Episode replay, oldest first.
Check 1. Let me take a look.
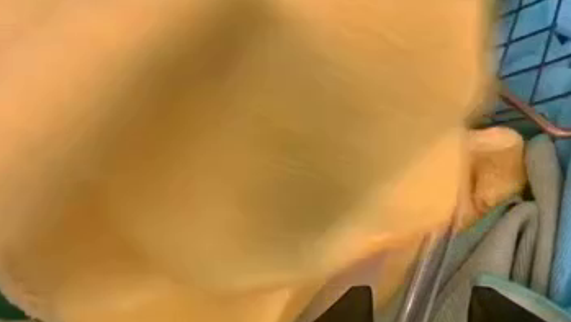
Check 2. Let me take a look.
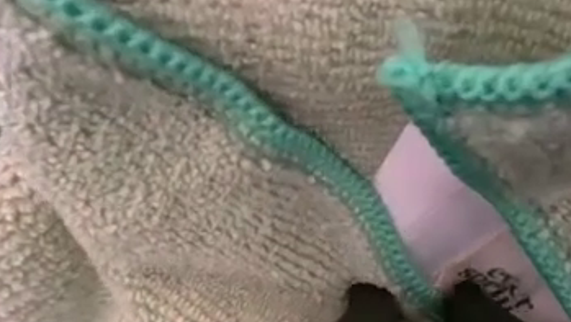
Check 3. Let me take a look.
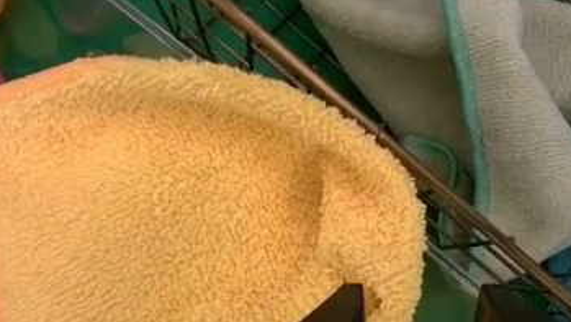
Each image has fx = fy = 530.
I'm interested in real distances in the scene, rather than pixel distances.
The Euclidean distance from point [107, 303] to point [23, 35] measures 19.9 centimeters.
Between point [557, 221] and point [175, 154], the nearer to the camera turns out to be point [175, 154].
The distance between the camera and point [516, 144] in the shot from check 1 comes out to 30.9 centimeters.
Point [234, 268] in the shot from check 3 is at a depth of 14.4 centimeters.
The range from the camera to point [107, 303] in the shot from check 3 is 14.0 centimeters.
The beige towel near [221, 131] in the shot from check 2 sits 7.9 centimeters from the camera.
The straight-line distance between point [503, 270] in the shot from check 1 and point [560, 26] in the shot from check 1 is 19.3 centimeters.
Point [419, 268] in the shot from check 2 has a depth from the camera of 8.7 centimeters.
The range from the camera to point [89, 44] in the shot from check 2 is 7.2 centimeters.
